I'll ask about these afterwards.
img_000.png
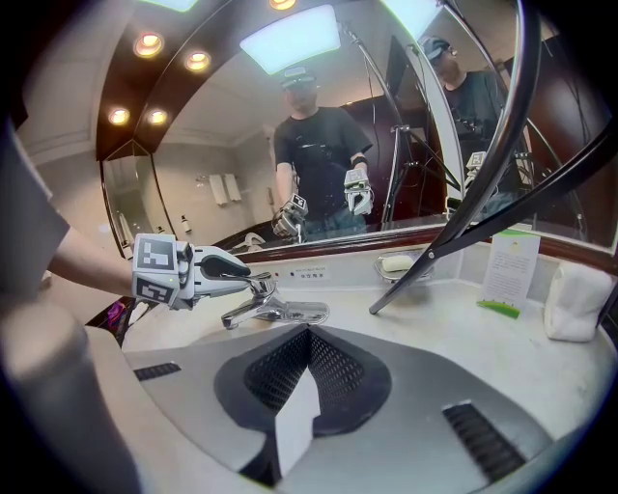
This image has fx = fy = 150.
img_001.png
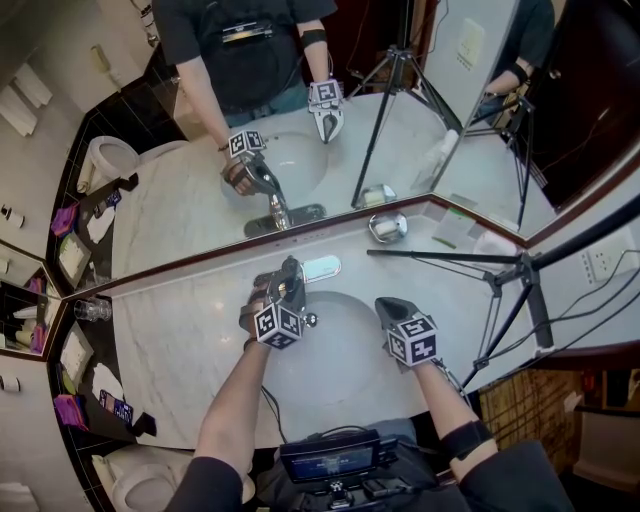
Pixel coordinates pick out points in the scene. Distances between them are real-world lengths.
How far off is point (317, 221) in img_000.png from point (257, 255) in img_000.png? approximately 0.606 m
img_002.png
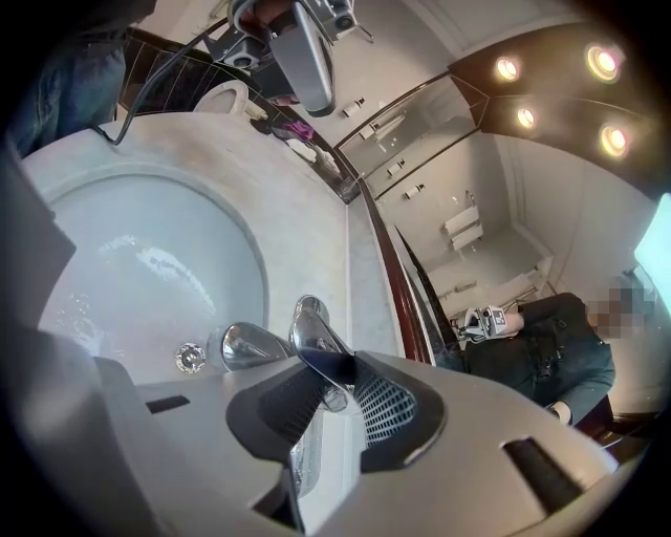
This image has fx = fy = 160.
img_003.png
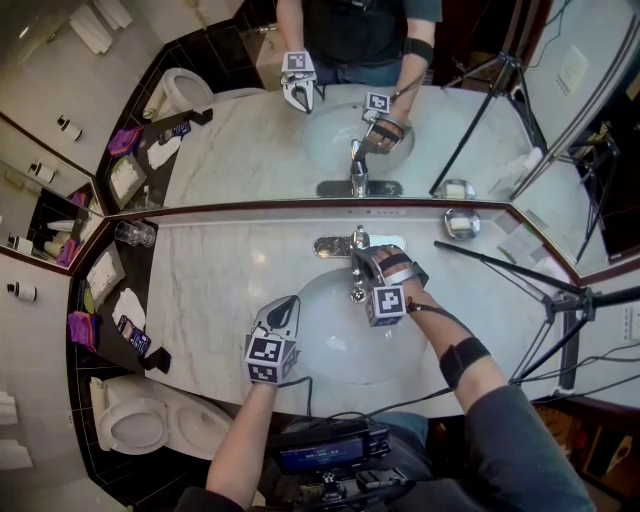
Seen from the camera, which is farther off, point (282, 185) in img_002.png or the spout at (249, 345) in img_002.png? point (282, 185) in img_002.png
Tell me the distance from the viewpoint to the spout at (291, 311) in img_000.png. approximately 0.332 m
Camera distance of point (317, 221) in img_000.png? approximately 0.950 m
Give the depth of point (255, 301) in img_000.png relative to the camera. approximately 0.296 m
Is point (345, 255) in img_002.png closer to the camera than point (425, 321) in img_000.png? no
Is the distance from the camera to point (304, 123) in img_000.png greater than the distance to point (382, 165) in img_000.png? no
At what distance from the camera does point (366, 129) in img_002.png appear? approximately 0.926 m
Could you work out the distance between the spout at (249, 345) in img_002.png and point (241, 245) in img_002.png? approximately 0.169 m
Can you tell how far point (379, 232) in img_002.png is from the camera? approximately 0.420 m
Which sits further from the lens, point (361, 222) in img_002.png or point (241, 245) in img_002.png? point (361, 222) in img_002.png
